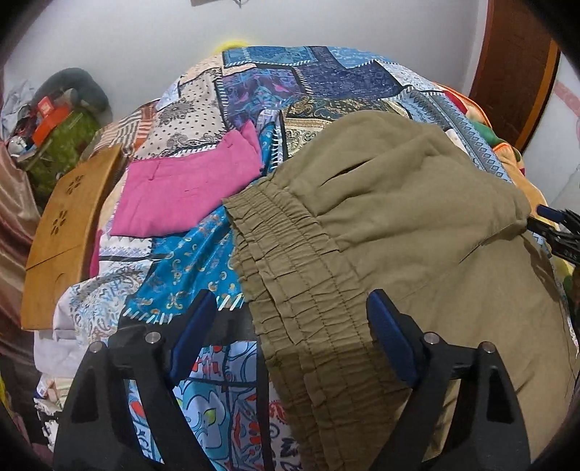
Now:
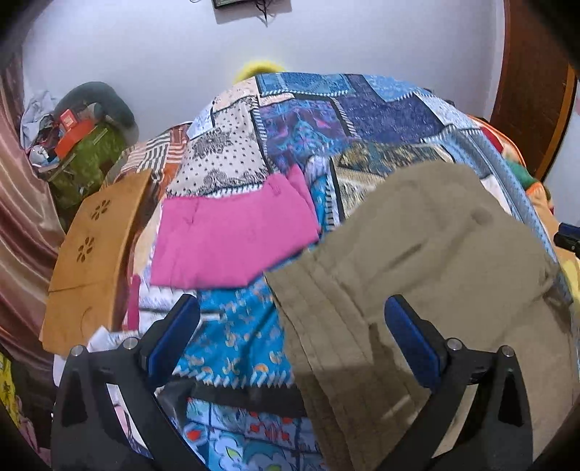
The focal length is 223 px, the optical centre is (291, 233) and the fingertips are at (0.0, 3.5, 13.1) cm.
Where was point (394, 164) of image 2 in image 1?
[339, 109]
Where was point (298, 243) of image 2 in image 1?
[243, 183]
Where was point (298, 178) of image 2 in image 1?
[250, 131]
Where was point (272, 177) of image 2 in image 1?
[228, 134]
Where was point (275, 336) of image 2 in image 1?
[215, 266]
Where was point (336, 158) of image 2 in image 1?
[285, 110]
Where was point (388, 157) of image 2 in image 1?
[334, 104]
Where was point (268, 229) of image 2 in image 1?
[218, 176]
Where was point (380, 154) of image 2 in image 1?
[326, 102]
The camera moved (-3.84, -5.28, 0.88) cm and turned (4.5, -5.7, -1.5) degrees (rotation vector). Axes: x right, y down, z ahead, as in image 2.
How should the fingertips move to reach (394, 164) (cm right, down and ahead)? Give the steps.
In image 1: (339, 109)
Lens distortion: too large to triangulate
Estimated depth ≈ 25.1 cm
Right of the camera ≈ 13.1 cm
Down from the camera ≈ -8.7 cm
From the fingertips = (right, down, depth) - fingertips = (13.1, -8.7, 25.1) - (0.0, 3.5, 13.1) = (13.1, -12.2, 12.0) cm
Would closing now pinch that exact spot? no
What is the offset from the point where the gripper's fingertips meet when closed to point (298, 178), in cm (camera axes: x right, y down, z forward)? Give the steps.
In image 1: (250, 131)
Lens distortion: too large to triangulate
Estimated depth ≈ 32.4 cm
Right of the camera ≈ 1.1 cm
Down from the camera ≈ -8.2 cm
From the fingertips = (right, down, depth) - fingertips = (1.1, -8.2, 32.4) - (0.0, 3.5, 13.1) = (1.1, -11.7, 19.3) cm
Would closing now pinch that exact spot? no
